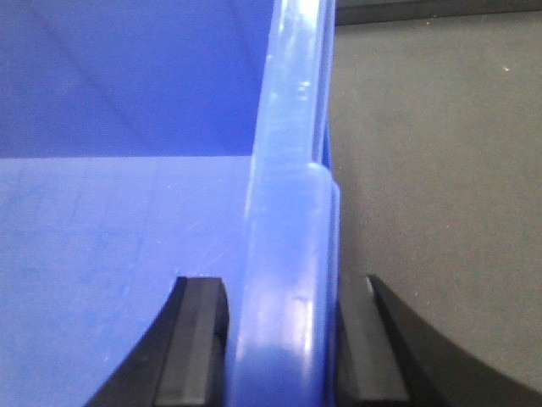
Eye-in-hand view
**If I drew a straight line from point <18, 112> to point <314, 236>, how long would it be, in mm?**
268 mm.

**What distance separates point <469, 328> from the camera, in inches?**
18.1 in.

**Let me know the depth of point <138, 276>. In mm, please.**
287 mm.

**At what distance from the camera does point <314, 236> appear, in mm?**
98 mm.

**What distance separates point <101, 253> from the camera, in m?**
0.299 m.

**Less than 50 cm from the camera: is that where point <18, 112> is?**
Yep.

